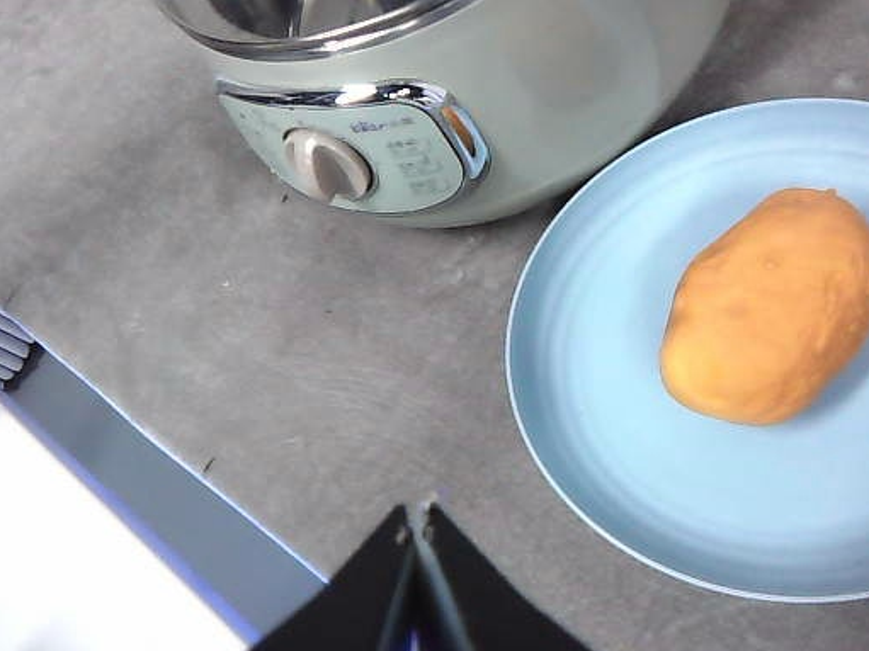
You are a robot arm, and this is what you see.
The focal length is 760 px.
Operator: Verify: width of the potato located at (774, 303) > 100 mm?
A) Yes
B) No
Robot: B) No
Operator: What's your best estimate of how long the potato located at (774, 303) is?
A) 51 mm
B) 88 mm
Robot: B) 88 mm
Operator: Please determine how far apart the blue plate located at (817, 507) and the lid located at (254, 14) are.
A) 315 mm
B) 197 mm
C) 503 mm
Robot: A) 315 mm
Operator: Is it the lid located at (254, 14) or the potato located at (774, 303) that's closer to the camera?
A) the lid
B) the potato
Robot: B) the potato
